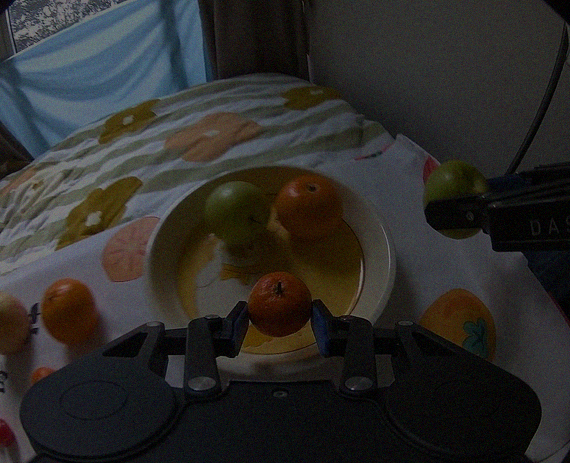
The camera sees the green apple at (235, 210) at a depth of 8.0 inches.
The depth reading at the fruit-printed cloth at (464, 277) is 8.2 inches.
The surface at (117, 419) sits 1.6 inches from the camera.
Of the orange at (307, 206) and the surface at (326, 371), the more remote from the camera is the orange at (307, 206).
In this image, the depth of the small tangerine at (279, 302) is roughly 5.2 inches.
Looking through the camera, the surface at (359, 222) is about 9.0 inches away.
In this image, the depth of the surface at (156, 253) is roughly 8.0 inches.
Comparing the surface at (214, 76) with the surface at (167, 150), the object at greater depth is the surface at (214, 76).
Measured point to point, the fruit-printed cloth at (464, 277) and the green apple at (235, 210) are 8.5 inches apart.
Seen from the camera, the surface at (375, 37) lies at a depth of 26.9 inches.
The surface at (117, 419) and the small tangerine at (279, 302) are 3.9 inches apart.
